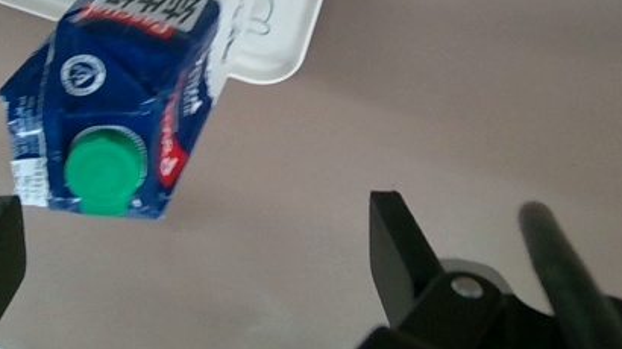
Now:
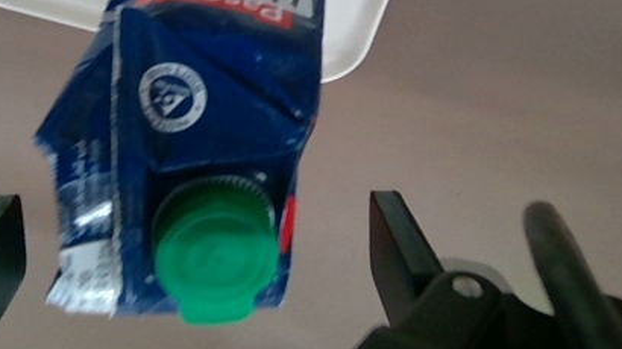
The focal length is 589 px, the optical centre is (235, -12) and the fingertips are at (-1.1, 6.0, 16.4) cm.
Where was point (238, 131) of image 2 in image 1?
[119, 97]
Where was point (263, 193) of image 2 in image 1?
[138, 139]
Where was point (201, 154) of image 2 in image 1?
[98, 111]
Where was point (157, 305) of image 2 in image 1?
[73, 204]
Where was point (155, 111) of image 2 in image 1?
[71, 83]
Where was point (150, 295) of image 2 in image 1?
[67, 195]
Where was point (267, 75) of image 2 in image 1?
[143, 65]
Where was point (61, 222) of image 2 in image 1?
[11, 143]
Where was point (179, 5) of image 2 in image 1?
[99, 20]
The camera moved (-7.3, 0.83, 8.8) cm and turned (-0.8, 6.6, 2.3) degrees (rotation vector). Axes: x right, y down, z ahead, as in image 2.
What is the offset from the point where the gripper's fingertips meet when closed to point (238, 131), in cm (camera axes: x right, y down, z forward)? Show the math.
Same point in image 1: (119, 97)
Lens distortion: small
With the camera's turn undone = (119, 97) rotated by (0.8, -6.6, -2.3) degrees = (51, 98)
Disparity in x = 51 - 238 = -187 px
Pixels from centre = 51 - 235 = -184 px
Depth = (focal length * move right - pixels from centre * move ahead) / disparity = (589 * (-7.3) - (-184) * 8.8) / (-187) = (-4299.7 - (-1619.2)) / (-187) = -2680.5 / (-187) = 14.3 cm
Right of the camera = (x - centre x) * depth / focal length = (238 - 235) * 14.3 / 589 = 0.1 cm
Down from the camera = (y - centre y) * depth / focal length = (131 - (-12)) * 14.3 / 589 = 3.5 cm
From the fingertips = (right, down, depth) - fingertips = (0.1, 3.5, 14.3) - (-1.1, 6.0, 16.4) = (1.2, -2.5, -2.1) cm
Between the fingers? no
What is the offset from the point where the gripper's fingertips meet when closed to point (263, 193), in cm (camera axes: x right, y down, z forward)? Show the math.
Same point in image 1: (138, 139)
Lens distortion: small
With the camera's turn undone = (138, 139) rotated by (0.8, -6.6, -2.3) degrees = (73, 139)
Disparity in x = 73 - 263 = -190 px
Pixels from centre = 73 - 235 = -162 px
Depth = (focal length * move right - pixels from centre * move ahead) / disparity = (589 * (-7.3) - (-162) * 8.8) / (-190) = (-4299.7 - (-1425.6)) / (-190) = -2874.1 / (-190) = 15.1 cm
Right of the camera = (x - centre x) * depth / focal length = (263 - 235) * 15.1 / 589 = 0.7 cm
Down from the camera = (y - centre y) * depth / focal length = (193 - (-12)) * 15.1 / 589 = 5.3 cm
From the fingertips = (right, down, depth) - fingertips = (0.7, 5.3, 15.1) - (-1.1, 6.0, 16.4) = (1.8, -0.7, -1.3) cm
Between the fingers? yes
